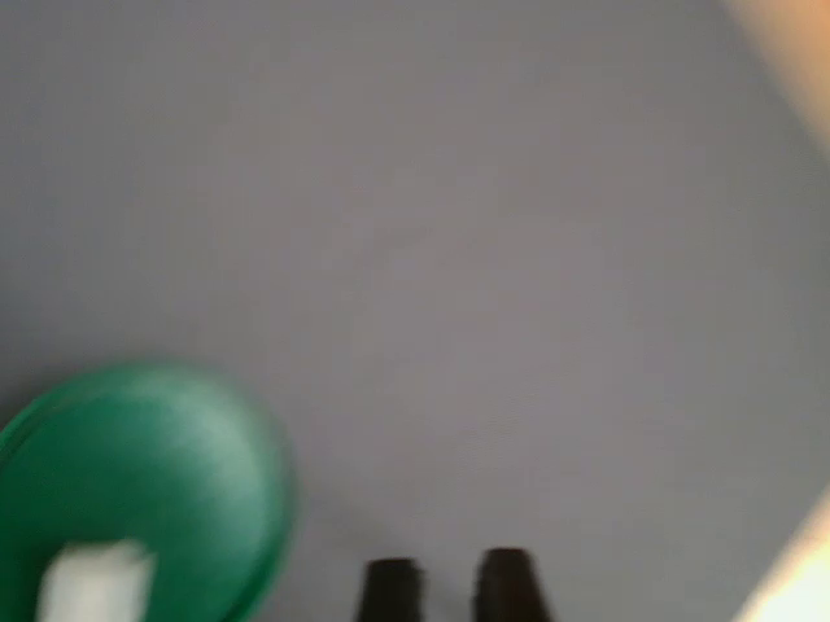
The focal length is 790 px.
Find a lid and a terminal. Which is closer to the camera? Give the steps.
Lid: pixel (157, 454), depth ≈ 22.5 cm
Terminal: pixel (91, 582), depth ≈ 20.3 cm
Compare the depths: 20.3 < 22.5
Answer: terminal
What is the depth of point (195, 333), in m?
0.23
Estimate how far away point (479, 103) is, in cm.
25.4
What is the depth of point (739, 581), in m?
0.30
